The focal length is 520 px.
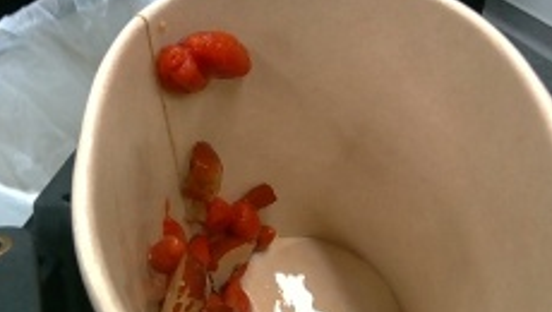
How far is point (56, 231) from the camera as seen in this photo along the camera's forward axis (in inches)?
3.05

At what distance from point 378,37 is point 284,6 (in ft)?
0.07

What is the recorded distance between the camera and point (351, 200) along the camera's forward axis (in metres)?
0.15

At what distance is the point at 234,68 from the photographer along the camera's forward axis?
10.4 centimetres

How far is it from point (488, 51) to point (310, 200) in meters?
0.08

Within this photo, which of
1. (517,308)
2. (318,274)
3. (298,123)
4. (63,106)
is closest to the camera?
(517,308)

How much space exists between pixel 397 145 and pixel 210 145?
45mm

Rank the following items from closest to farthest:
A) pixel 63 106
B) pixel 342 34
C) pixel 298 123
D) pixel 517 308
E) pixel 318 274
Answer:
pixel 517 308
pixel 342 34
pixel 298 123
pixel 318 274
pixel 63 106

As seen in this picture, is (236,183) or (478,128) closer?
(478,128)

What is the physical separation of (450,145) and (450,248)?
0.88 inches

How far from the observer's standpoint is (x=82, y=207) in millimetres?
68

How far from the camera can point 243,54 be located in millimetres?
107

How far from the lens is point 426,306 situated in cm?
12.8

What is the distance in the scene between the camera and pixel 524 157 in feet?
0.28

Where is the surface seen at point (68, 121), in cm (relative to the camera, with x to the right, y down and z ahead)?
(-12.8, -2.2, 31.5)

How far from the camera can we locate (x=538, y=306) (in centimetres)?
7.3

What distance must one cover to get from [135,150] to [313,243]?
9.1 cm

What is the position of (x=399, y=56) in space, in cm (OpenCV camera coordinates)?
(2.5, -2.1, 10.7)

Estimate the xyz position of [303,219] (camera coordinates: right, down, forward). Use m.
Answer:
(0.008, 0.019, 0.165)

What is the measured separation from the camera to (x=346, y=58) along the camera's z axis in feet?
0.38

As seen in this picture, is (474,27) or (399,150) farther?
(399,150)

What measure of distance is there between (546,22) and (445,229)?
1.74 meters
